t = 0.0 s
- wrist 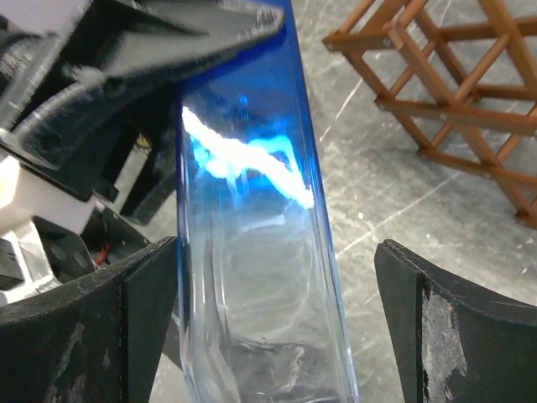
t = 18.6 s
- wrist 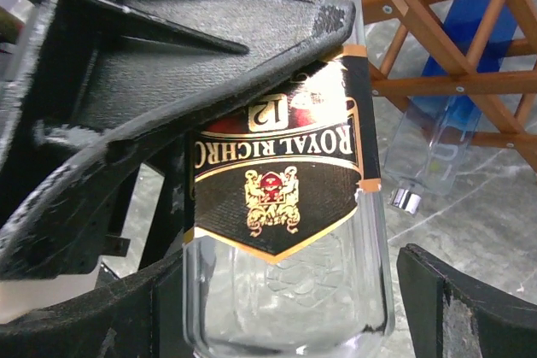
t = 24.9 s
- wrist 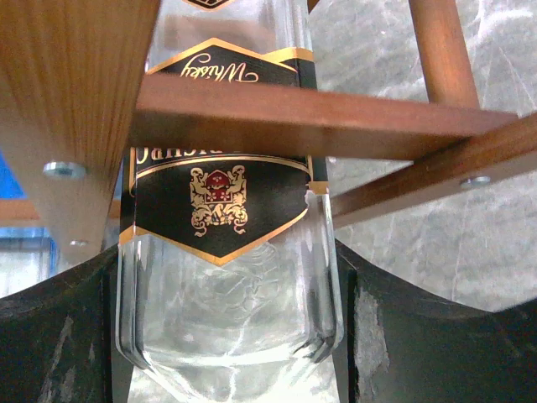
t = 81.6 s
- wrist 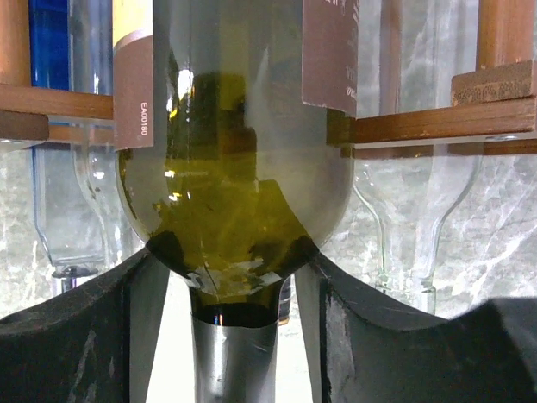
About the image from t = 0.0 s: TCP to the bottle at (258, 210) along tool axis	1.0 centimeters
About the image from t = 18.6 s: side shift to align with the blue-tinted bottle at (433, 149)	13.6 centimeters to the right
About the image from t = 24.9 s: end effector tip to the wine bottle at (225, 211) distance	5.0 centimeters
